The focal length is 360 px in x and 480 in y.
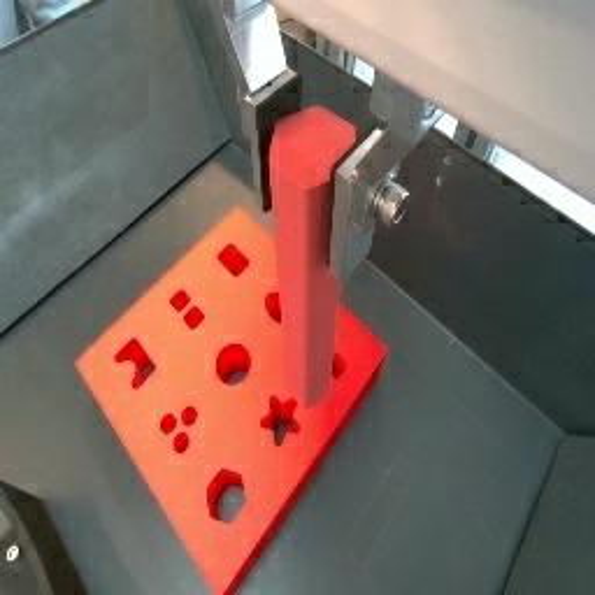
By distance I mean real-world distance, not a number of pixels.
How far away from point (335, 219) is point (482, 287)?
31.3 centimetres

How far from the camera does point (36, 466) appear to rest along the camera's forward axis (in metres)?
0.38

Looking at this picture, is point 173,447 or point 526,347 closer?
point 173,447

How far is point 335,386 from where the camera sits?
0.36m

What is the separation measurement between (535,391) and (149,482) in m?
0.40

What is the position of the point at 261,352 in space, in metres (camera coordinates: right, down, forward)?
(-0.030, 0.042, 0.375)

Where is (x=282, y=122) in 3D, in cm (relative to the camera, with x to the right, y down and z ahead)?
(-0.3, -4.7, 12.9)

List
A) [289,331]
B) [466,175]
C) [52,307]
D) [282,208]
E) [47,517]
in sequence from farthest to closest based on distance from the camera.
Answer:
[52,307] > [47,517] > [466,175] > [289,331] > [282,208]

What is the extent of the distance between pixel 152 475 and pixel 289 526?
0.13 m

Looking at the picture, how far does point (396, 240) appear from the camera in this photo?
43.1 cm

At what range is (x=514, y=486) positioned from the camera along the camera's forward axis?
364 millimetres

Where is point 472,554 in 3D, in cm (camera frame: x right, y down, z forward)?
(17.2, 18.2, 33.9)

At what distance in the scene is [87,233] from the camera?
1.589ft

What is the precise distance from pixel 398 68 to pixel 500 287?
0.34 m

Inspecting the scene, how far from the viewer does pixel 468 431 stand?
0.39 meters

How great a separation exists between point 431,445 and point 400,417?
0.04 m

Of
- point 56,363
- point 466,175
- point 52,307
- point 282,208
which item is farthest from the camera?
point 52,307

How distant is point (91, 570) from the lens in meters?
0.34

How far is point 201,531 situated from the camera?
30.5 cm

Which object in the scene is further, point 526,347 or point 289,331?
point 526,347

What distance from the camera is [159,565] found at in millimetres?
337

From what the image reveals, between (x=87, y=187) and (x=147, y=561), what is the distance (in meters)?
0.36
